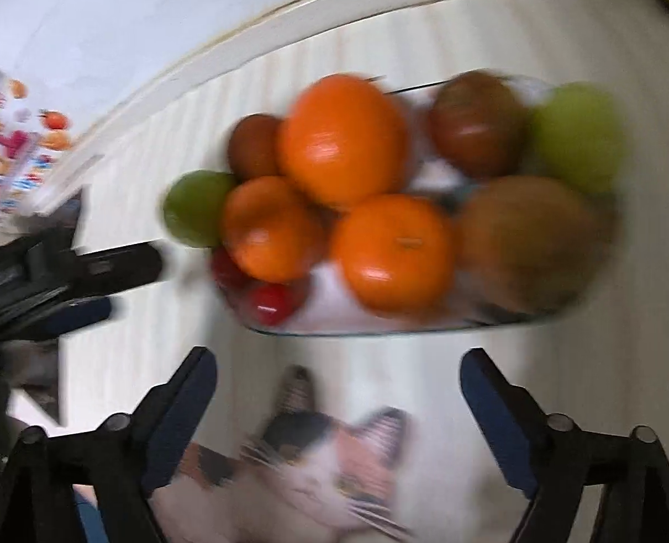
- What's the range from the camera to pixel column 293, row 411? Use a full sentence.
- Pixel column 293, row 411 is at a depth of 0.222 metres.
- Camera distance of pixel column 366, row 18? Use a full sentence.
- From the lens, pixel column 366, row 18 is about 0.283 metres away.
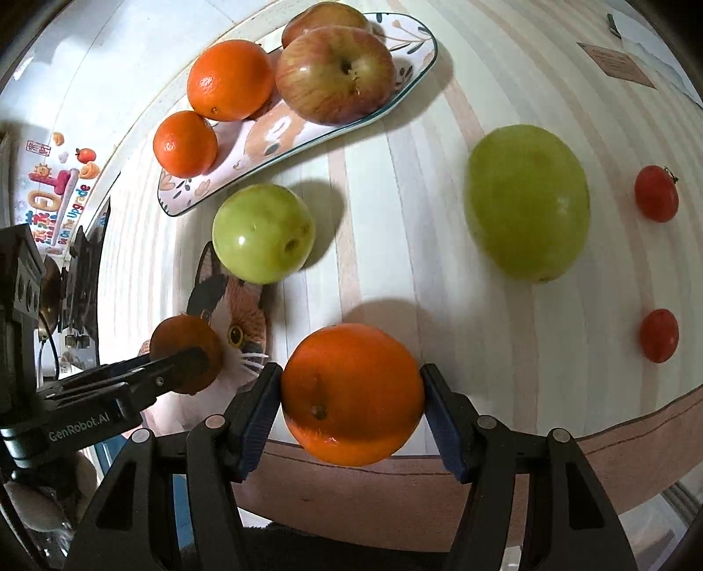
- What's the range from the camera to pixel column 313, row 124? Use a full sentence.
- Pixel column 313, row 124 is at a depth of 0.159 metres.
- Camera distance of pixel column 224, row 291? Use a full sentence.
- From the lens, pixel column 224, row 291 is about 0.189 metres away.
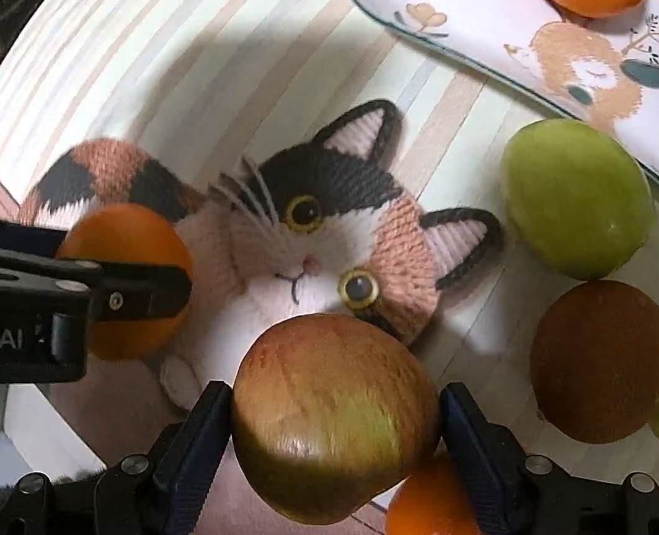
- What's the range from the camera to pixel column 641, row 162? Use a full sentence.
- Pixel column 641, row 162 is at a depth of 0.114 metres.
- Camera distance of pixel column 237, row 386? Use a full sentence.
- From the lens, pixel column 237, row 386 is about 0.100 metres away.
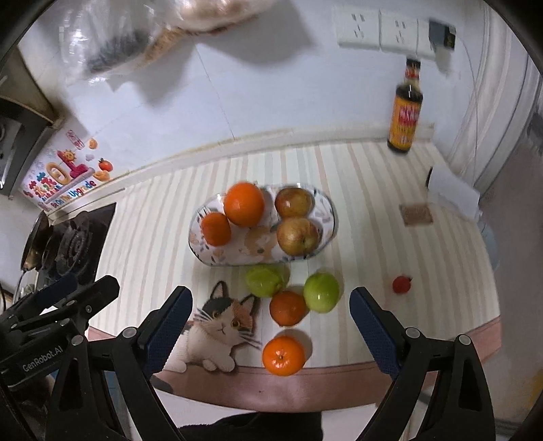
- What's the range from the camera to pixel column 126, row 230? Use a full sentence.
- Pixel column 126, row 230 is at a depth of 0.494 metres.
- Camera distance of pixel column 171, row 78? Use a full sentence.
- From the lens, pixel column 171, row 78 is about 0.337 metres away.
